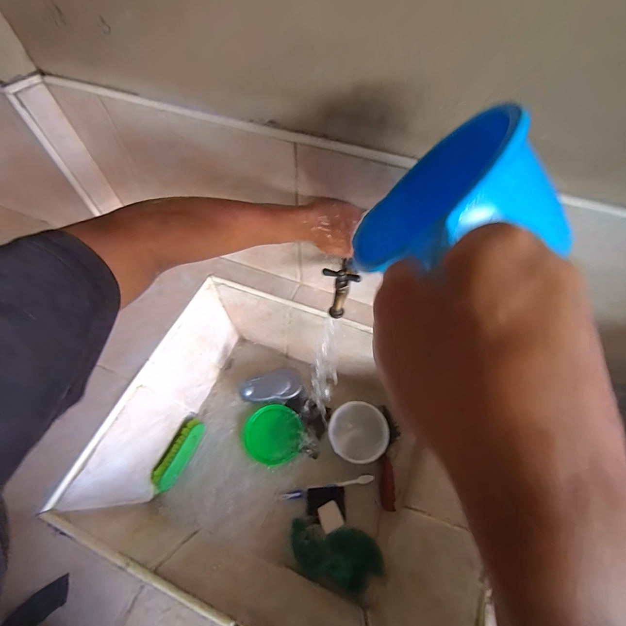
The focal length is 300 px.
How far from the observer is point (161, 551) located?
17.59 inches

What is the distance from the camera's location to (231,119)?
392 mm

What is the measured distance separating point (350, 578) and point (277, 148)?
0.675 meters

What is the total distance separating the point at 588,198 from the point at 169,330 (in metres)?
0.630

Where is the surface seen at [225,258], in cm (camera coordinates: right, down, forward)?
(-18.8, -11.7, 65.8)

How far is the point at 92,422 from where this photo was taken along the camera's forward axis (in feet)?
1.609

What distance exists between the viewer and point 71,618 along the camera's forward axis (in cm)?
36.3

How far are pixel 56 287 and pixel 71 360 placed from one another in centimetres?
5.4

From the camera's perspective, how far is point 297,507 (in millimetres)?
573

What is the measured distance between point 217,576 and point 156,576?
8.6 centimetres

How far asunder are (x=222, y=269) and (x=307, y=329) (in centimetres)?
22.3

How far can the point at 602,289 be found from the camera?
0.384 meters

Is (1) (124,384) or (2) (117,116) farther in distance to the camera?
(1) (124,384)

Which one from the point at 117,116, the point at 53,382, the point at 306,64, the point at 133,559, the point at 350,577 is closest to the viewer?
the point at 53,382

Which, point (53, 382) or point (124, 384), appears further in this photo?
point (124, 384)

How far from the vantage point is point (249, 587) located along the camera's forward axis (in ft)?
1.454

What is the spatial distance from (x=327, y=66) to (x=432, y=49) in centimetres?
9.8

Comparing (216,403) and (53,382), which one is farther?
(216,403)

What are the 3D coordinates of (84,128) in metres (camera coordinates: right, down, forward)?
(-0.390, -0.314, 0.520)

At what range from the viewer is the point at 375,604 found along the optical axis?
0.516 metres

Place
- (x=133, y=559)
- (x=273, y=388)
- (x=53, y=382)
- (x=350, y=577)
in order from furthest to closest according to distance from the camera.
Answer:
(x=273, y=388) > (x=350, y=577) > (x=133, y=559) > (x=53, y=382)

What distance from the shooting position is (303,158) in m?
0.395

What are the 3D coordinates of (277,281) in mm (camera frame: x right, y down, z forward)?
(-73, -65, 634)
